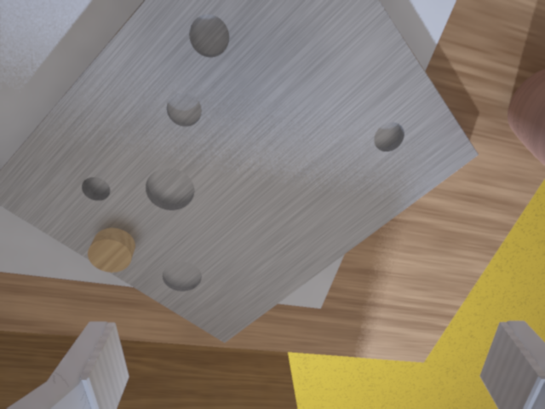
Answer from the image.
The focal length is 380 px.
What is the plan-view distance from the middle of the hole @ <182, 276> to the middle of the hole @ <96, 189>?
Around 7.8cm
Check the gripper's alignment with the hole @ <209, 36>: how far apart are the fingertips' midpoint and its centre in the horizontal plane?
Around 7.3cm
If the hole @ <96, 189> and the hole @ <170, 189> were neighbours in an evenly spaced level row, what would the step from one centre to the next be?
Around 4.0cm
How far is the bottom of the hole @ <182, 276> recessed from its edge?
Around 0.4cm
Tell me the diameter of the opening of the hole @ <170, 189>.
Around 2.7cm
